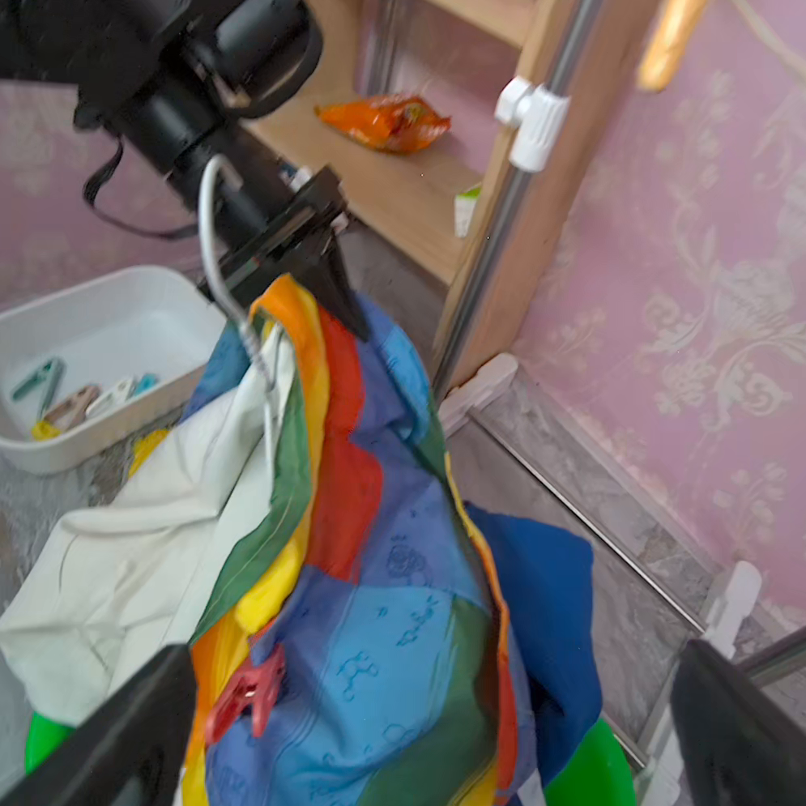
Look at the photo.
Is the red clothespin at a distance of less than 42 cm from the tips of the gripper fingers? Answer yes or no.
Yes.
